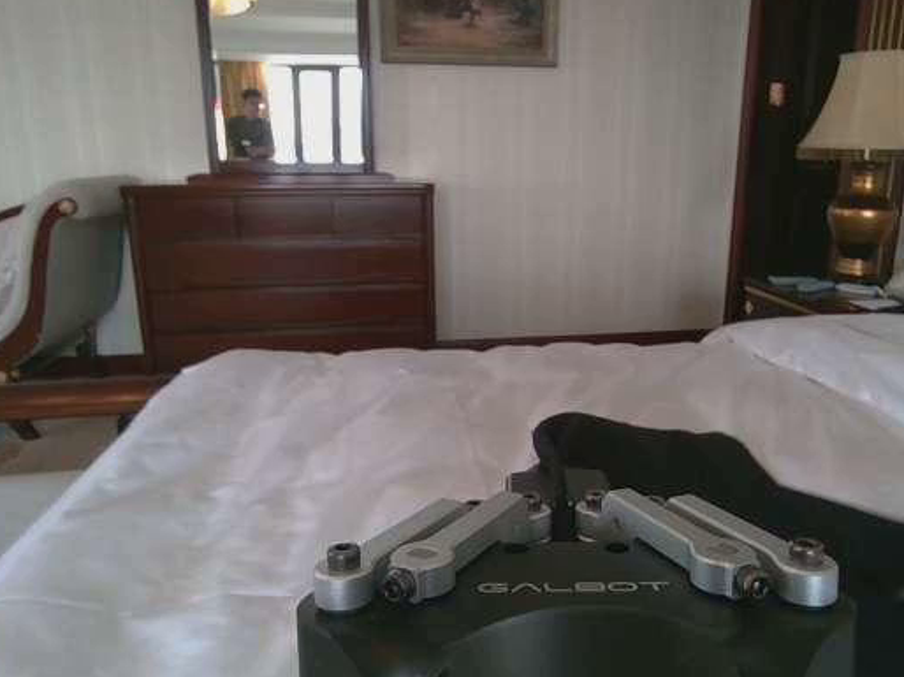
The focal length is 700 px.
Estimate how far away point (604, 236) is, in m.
3.49
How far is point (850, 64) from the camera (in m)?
2.17
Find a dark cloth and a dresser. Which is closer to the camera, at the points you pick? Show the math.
Dark cloth: at (248, 134), depth ≈ 301.0 cm
Dresser: at (243, 262), depth ≈ 269.9 cm
Compare the depths: 269.9 < 301.0
Closer to the camera: dresser
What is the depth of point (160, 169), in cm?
300.0
